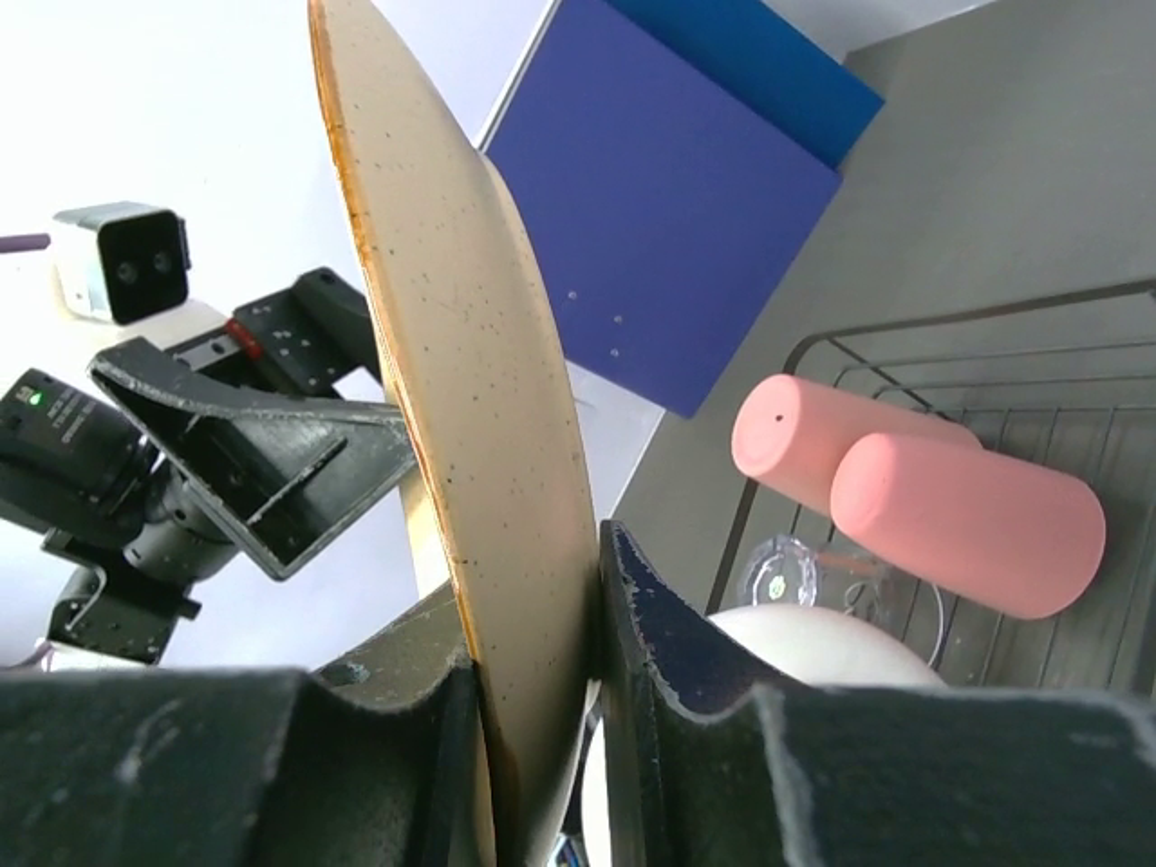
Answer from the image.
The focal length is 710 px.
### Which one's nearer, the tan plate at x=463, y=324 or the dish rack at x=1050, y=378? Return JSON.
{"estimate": "tan plate"}

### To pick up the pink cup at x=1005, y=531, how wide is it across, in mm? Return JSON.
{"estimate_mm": 68}

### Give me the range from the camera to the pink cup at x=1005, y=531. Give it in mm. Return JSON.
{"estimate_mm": 323}

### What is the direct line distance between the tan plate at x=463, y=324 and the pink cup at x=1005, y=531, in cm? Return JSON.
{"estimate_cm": 32.1}

